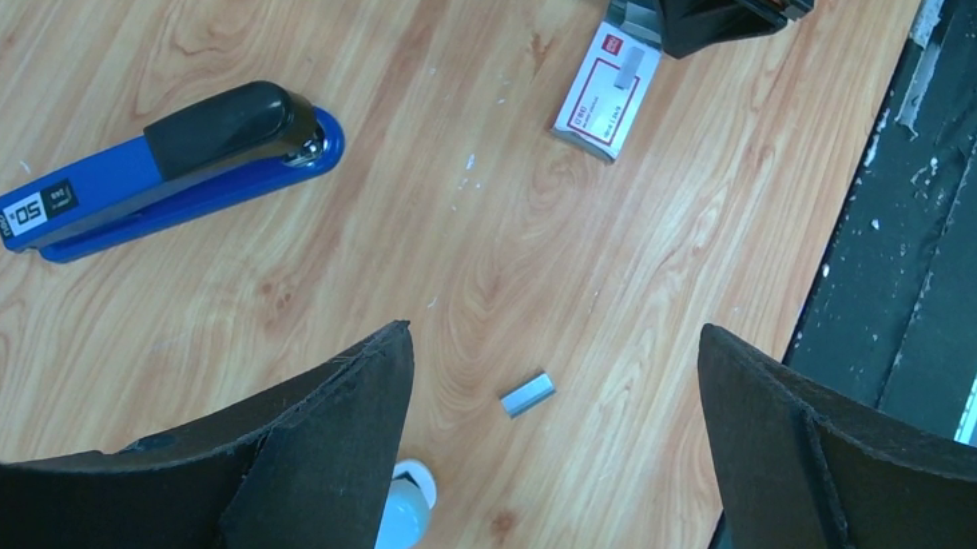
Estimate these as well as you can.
[request] What lateral correction lines the TCP up with the stapler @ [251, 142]?
(1) 0.130 metres left
(2) 0.130 metres right
[reply] 1
[request] How far across, left or right, is the black label @ [59, 197] from the jaws?
(1) 0.218 metres left
(2) 0.218 metres right
[reply] 1
[request] What's the along-axis gap between the gripper tips and the stapler?
(1) 0.078 metres
(2) 0.115 metres
[reply] 2
[request] Along the tool's pointing axis, how far past the tip is the black label @ [59, 197]?
(1) 0.100 metres
(2) 0.193 metres
(3) 0.372 metres
(4) 0.052 metres
[reply] 1
